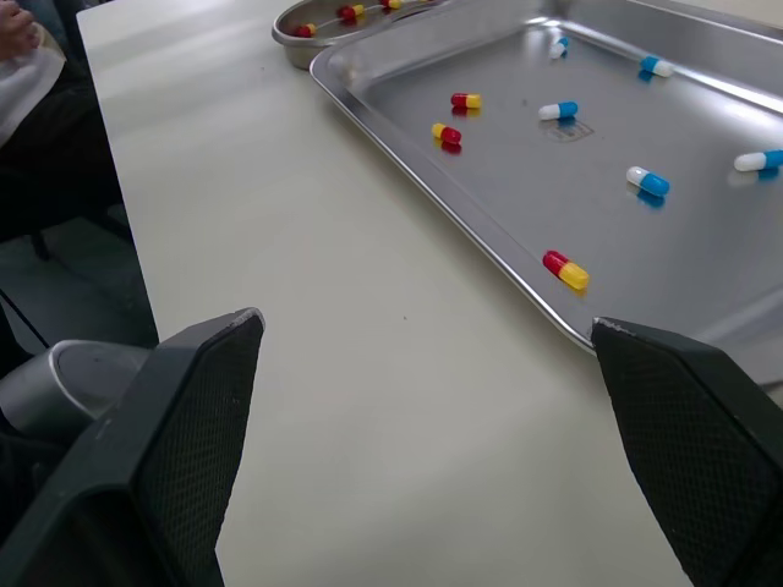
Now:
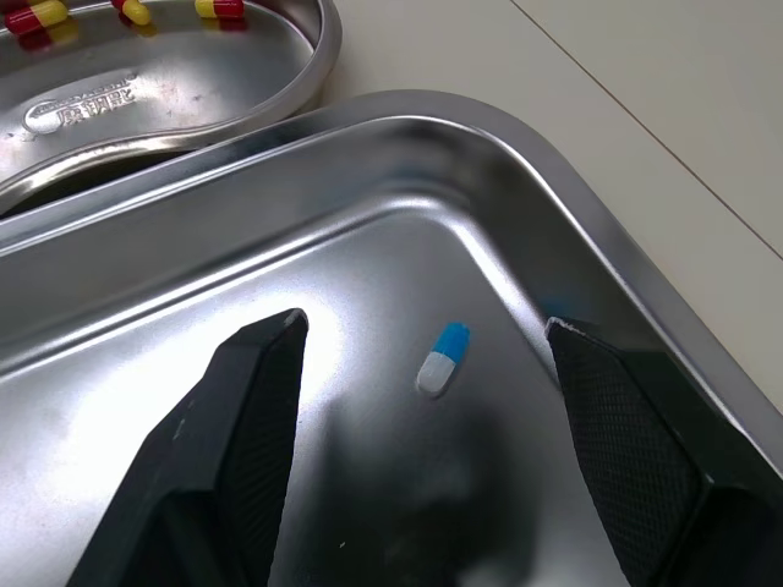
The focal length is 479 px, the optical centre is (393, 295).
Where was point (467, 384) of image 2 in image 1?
[580, 50]
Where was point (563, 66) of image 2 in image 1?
out of view
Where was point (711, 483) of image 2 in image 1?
on the gripper
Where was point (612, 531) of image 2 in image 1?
on the gripper
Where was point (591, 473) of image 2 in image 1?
on the gripper
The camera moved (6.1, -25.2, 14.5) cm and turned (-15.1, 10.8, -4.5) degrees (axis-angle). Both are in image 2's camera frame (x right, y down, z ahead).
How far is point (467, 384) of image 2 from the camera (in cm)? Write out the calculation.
Same point in image 1: (580, 50)
Lens distortion: small
Without the rotation = (580, 50) rotated by (15.1, -10.8, 4.5) degrees = (532, -100)
Parallax in y = -100 - 384 = -484 px
Pixels from centre = -100 - 295 = -395 px
Depth = (focal length * move down - pixels from centre * move ahead) / parallax = (479 * (-25.2) - (-395) * 14.5) / (-484) = (-12070.8 - (-5727.5)) / (-484) = -6343.3 / (-484) = 13.1 cm
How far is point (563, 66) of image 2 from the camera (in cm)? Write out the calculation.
Same point in image 1: out of view, so can't triangulate
Depth by eye ≈ 21.3 cm
